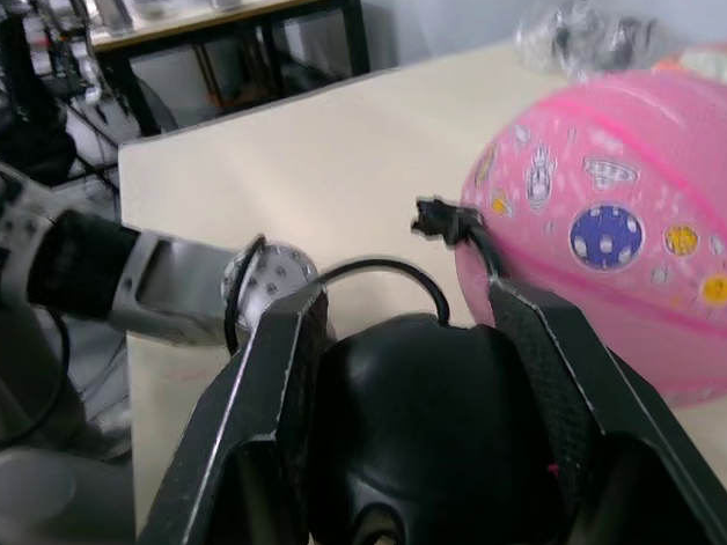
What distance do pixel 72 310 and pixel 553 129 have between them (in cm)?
27.5

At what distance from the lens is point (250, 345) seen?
7.4 cm

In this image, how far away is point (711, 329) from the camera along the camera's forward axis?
0.180 meters

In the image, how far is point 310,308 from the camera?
8.9 cm

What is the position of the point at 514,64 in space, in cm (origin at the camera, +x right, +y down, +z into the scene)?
(25.7, -35.6, 76.2)

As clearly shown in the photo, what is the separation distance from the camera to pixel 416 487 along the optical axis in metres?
0.066

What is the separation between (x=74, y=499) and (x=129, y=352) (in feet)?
0.405

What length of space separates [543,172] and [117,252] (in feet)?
0.753

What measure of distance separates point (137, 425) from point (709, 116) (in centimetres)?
36.8

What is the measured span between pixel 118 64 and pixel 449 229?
1.436 m

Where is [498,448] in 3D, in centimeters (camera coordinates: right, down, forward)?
(2.1, 2.7, 7.0)

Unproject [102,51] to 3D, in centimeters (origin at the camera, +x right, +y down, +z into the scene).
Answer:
(-73.6, -62.4, 125.2)

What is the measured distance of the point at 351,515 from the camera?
0.068m

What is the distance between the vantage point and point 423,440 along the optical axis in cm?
7.1

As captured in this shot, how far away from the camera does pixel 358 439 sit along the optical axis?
7.3cm

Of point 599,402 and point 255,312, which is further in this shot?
point 255,312

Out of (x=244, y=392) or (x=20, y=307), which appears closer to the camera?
(x=244, y=392)

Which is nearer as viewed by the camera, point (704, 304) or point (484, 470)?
point (484, 470)

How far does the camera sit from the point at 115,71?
1296mm

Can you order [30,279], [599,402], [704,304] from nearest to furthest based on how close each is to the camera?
1. [599,402]
2. [704,304]
3. [30,279]

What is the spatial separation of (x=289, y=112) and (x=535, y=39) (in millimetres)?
411

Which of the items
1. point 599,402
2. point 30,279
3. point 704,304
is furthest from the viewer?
point 30,279

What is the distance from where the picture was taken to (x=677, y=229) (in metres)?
0.176
